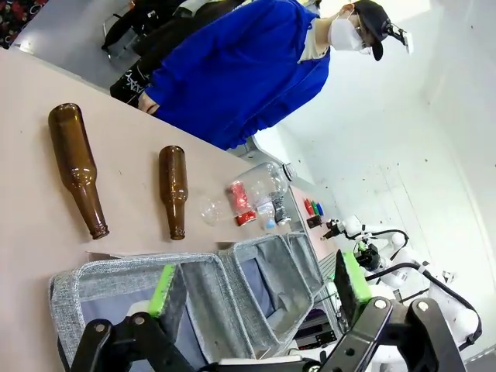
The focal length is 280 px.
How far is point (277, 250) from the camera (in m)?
0.760
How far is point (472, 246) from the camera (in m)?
2.565
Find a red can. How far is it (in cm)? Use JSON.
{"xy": [246, 217], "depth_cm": 77.0}
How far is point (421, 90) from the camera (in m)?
2.731
